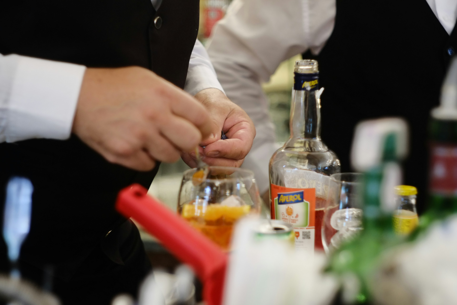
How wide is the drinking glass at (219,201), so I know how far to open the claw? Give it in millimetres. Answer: roughly 104 mm
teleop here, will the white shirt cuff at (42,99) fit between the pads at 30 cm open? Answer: yes
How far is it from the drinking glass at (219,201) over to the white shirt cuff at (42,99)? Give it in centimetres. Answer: roughly 27.5 cm
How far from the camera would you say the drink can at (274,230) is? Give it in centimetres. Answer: roughly 78.3 cm
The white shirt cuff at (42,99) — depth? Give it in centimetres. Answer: roughly 87.0 cm
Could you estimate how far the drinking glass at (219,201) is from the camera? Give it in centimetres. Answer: roughly 83.9 cm
